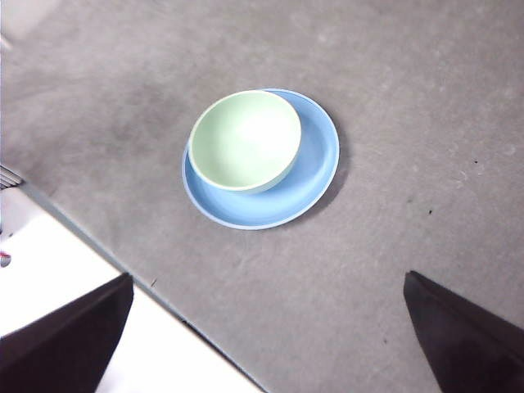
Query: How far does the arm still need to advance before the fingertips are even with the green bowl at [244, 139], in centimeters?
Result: 37.1 cm
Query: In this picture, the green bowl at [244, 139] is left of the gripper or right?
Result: left
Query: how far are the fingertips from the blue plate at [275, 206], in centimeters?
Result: 32.3 cm
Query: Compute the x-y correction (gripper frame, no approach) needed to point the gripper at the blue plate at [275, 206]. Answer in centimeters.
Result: right 0.8 cm / down 10.2 cm
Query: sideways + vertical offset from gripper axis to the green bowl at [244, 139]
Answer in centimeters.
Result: left 3.2 cm / down 3.4 cm
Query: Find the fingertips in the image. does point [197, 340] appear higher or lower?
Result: lower
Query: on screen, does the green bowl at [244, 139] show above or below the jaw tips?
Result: above
